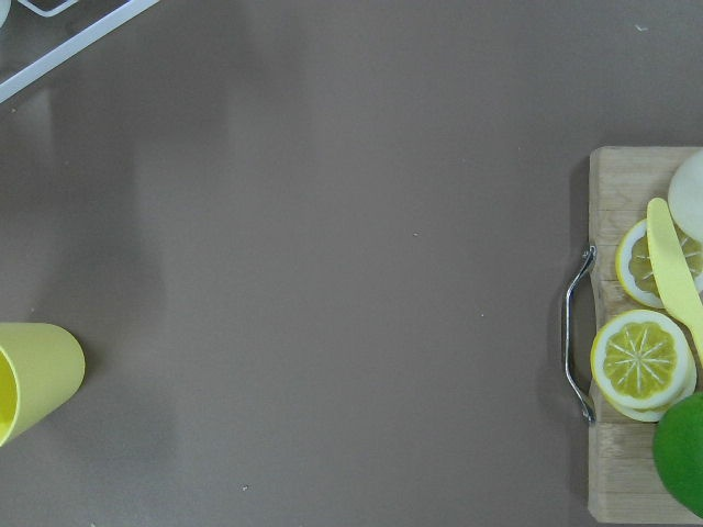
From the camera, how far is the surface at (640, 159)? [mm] 319 mm
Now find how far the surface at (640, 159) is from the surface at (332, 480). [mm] 287 mm
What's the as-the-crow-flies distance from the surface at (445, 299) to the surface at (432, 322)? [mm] 18 mm
